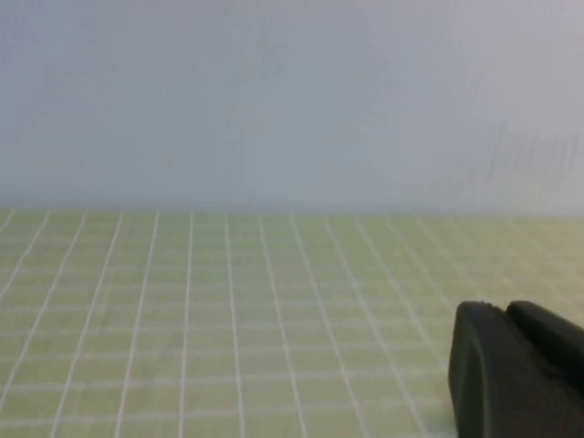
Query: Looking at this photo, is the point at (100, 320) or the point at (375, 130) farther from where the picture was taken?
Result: The point at (375, 130) is further away.
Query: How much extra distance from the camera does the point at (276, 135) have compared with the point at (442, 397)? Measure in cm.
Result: 27.2 centimetres.
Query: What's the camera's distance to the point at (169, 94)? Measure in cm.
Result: It's about 71.7 centimetres away.
